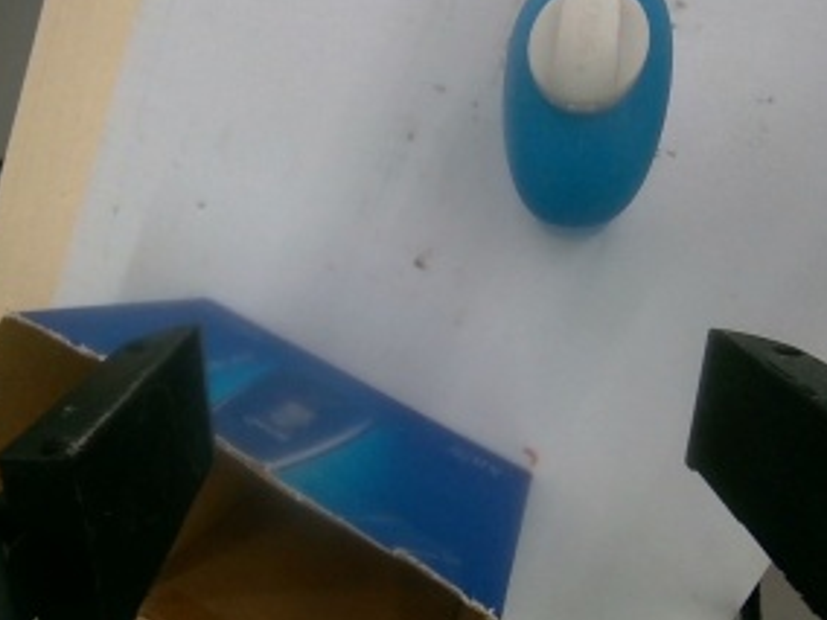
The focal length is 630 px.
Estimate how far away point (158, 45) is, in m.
0.418
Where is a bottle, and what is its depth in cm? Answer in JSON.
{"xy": [586, 80], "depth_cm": 17.5}
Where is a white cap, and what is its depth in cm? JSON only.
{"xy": [589, 27], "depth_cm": 16.8}
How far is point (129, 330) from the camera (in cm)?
32.0
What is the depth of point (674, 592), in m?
0.373
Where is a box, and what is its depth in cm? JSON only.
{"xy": [330, 586], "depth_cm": 35.9}
